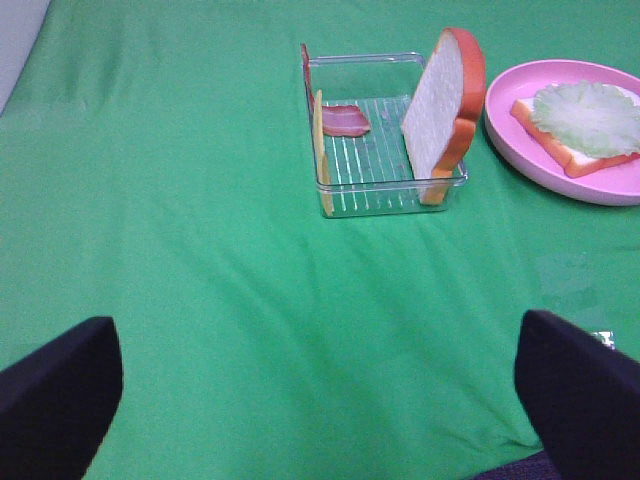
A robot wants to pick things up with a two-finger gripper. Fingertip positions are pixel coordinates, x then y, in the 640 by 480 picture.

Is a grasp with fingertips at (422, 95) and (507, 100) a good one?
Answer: Yes

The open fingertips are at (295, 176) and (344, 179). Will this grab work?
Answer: Yes

